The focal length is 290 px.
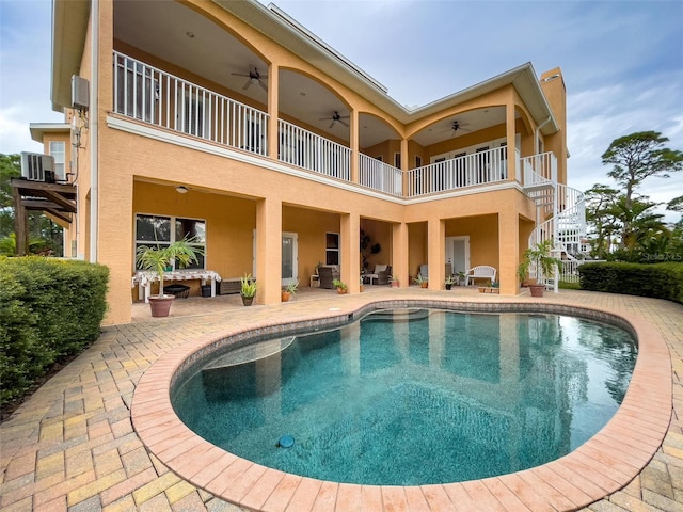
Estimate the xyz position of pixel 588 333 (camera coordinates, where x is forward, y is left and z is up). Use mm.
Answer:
(6156, -5178, -1621)

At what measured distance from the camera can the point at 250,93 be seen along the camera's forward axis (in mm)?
10172

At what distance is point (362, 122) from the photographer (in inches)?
477

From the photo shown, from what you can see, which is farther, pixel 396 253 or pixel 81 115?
pixel 396 253

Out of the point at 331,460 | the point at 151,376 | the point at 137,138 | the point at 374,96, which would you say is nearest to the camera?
the point at 331,460

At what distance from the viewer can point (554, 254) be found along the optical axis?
36.9 feet

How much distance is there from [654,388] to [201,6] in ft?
31.8

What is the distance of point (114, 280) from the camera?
5523 mm

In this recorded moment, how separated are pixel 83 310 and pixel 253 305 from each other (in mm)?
4027

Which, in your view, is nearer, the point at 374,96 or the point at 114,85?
the point at 114,85

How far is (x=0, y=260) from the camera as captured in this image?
3.20 metres

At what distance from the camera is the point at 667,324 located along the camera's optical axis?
5.61 metres

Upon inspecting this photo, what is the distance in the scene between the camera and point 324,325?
6516 millimetres

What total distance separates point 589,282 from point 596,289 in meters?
0.33

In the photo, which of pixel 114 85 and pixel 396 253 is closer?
pixel 114 85

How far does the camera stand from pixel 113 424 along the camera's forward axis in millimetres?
2291

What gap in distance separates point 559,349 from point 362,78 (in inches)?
353

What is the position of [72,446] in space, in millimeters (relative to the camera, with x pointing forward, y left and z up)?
(2020, 1853, -1310)

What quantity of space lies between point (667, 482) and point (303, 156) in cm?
993

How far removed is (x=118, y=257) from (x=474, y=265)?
42.6 ft

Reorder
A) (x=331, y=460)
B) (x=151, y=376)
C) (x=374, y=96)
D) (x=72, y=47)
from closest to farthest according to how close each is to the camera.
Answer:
(x=331, y=460)
(x=151, y=376)
(x=72, y=47)
(x=374, y=96)

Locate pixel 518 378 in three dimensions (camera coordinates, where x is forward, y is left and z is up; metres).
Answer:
(4.09, -2.46, -1.70)

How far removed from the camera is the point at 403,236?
40.2 feet
